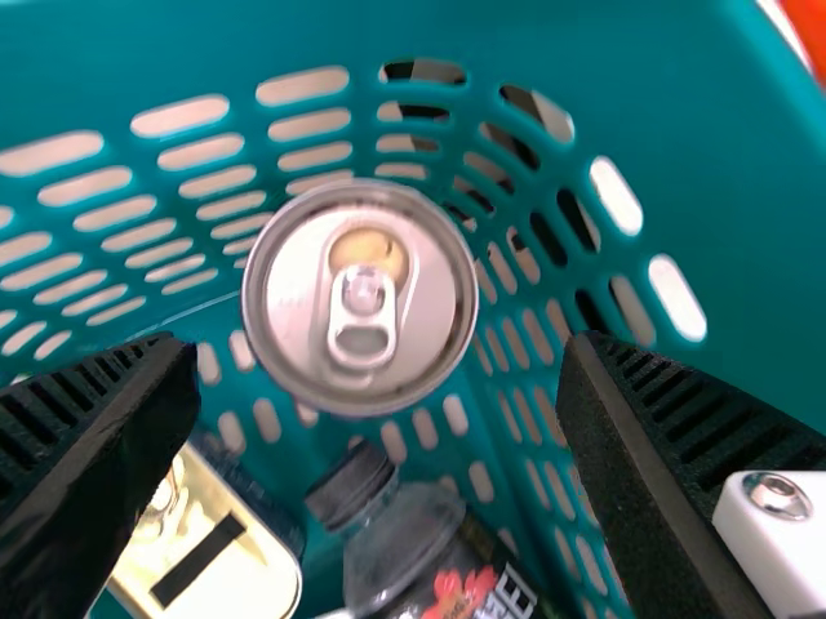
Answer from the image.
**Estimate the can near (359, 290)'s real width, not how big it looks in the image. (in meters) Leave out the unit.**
0.055

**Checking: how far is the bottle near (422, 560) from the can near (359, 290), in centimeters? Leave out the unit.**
12.8

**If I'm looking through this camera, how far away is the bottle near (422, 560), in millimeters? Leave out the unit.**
193

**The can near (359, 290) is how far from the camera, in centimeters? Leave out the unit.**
11.8

